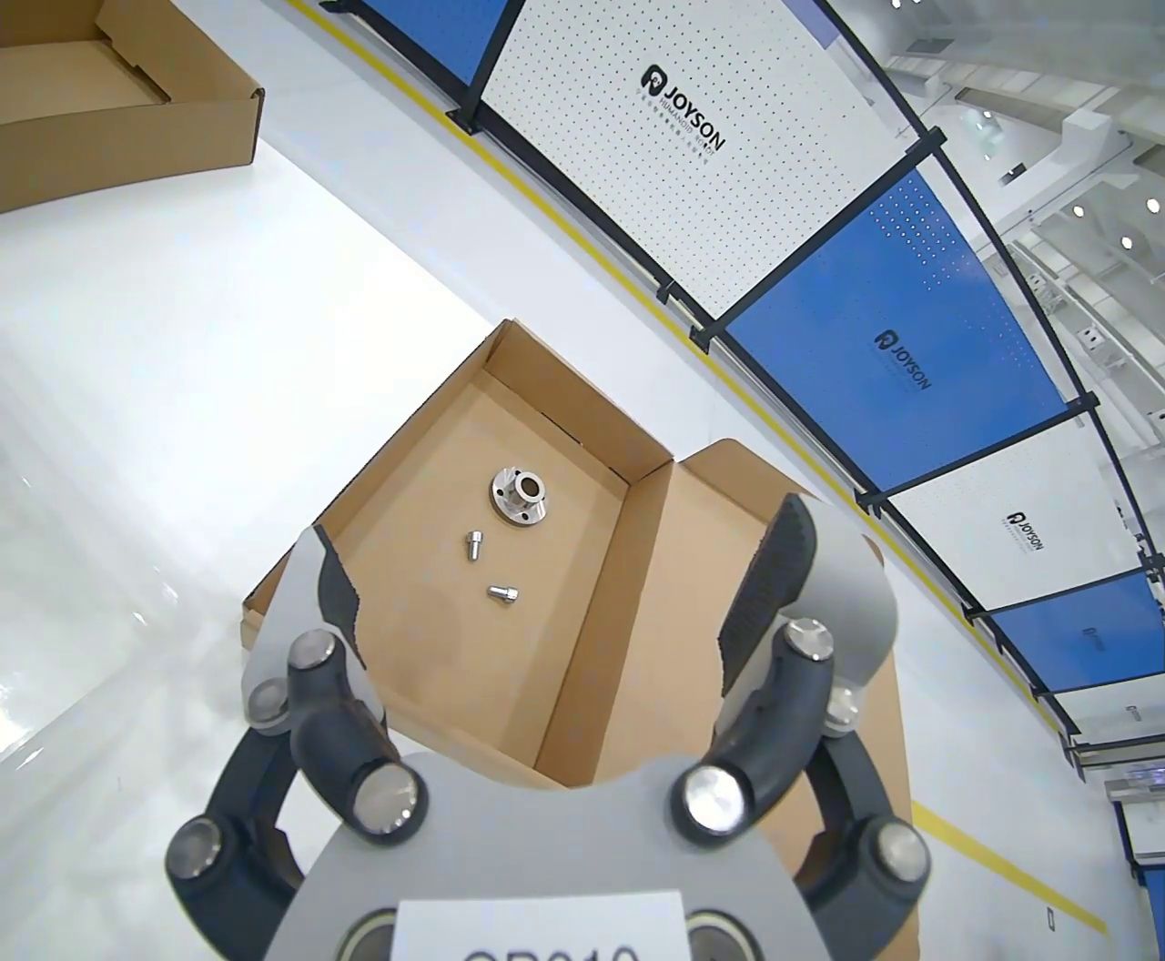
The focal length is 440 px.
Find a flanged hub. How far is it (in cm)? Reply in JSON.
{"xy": [517, 497], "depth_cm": 35.4}
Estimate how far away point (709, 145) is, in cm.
123.8
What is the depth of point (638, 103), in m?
1.20
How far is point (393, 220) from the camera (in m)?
1.18
